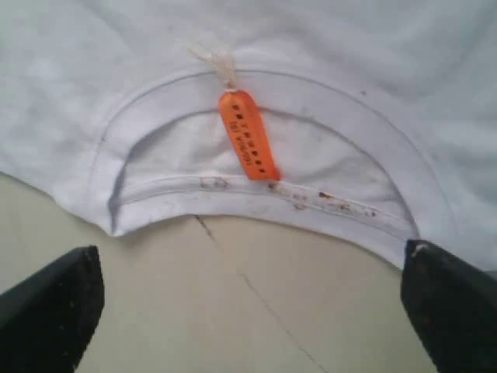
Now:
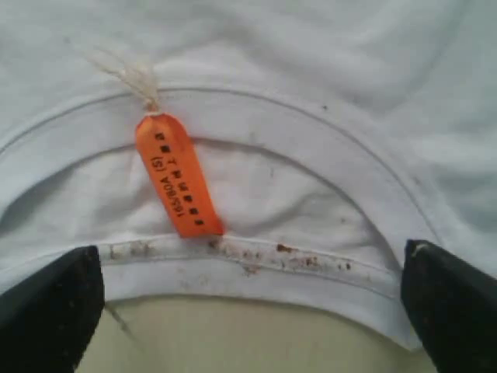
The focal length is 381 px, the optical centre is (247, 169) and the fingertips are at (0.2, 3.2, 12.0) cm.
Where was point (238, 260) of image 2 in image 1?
[289, 200]
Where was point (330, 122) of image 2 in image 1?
[367, 104]
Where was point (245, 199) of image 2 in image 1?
[297, 156]
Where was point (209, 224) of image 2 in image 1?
[269, 173]
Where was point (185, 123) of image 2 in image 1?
[255, 97]
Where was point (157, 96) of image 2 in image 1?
[234, 76]
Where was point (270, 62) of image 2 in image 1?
[322, 54]
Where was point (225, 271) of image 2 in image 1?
[280, 206]
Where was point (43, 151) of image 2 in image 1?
[154, 108]
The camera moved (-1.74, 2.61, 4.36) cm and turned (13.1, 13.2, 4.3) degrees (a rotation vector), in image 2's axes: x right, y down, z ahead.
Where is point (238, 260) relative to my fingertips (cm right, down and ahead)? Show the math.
Same point in image 1: (289, 200)
Lens distortion: small
With the camera's turn undone = (289, 200) rotated by (-13.1, -13.2, -4.3) degrees = (206, 291)
Disparity in x = 206 - 238 = -32 px
Pixels from centre = 206 - 247 = -41 px
Depth = (focal length * move right - pixels from centre * move ahead) / disparity = (381 * (-1.74) - (-41) * 4.36) / (-32) = (-662.94 - (-178.76)) / (-32) = -484.18 / (-32) = 15.1 cm
Right of the camera = (x - centre x) * depth / focal length = (238 - 247) * 15.1 / 381 = -0.4 cm
Down from the camera = (y - centre y) * depth / focal length = (260 - 169) * 15.1 / 381 = 3.6 cm
Offset = (right, down, depth) - fingertips = (-0.4, 3.6, 15.1) - (0.2, 3.2, 12.0) = (-0.6, 0.4, 3.1) cm
If I closed now, would that point be between the fingertips? no
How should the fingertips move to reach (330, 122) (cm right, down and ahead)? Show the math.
Same point in image 1: (367, 104)
Lens distortion: small
With the camera's turn undone = (367, 104) rotated by (-13.1, -13.2, -4.3) degrees = (273, 188)
Disparity in y = 188 - 122 = 66 px
Pixels from centre = 188 - 169 = 19 px
Depth = (focal length * move down - pixels from centre * move ahead) / disparity = (381 * 2.61 - 19 * 4.36) / 66 = (994.41 - 82.84) / 66 = 911.57 / 66 = 13.8 cm
Right of the camera = (x - centre x) * depth / focal length = (330 - 247) * 13.8 / 381 = 3.0 cm
Down from the camera = (y - centre y) * depth / focal length = (122 - 169) * 13.8 / 381 = -1.7 cm
Offset = (right, down, depth) - fingertips = (3.0, -1.7, 13.8) - (0.2, 3.2, 12.0) = (2.8, -4.9, 1.8) cm
If I closed now, would that point be between the fingertips? no
